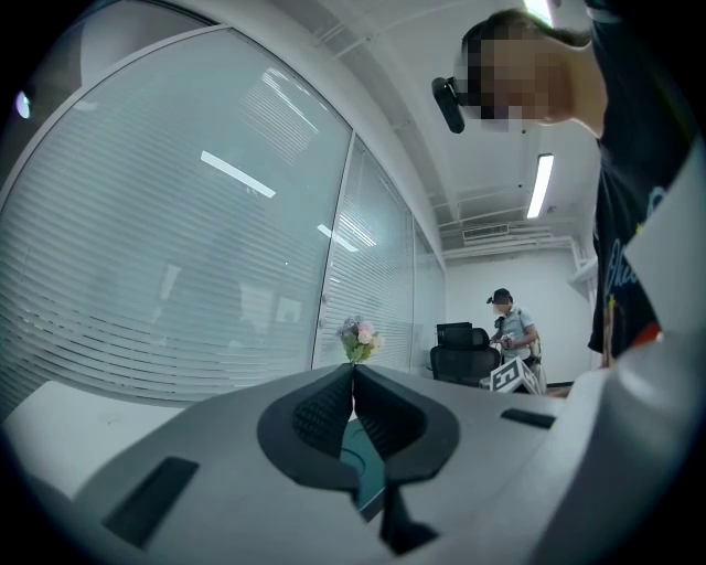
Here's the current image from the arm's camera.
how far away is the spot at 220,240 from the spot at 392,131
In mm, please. 2350 mm
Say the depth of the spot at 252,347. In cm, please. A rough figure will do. 42 cm
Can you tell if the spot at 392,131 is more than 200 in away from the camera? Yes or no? No
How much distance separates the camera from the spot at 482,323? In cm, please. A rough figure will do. 269 cm
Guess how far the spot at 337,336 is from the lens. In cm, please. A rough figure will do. 68 cm
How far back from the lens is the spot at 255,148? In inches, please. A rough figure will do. 17 in
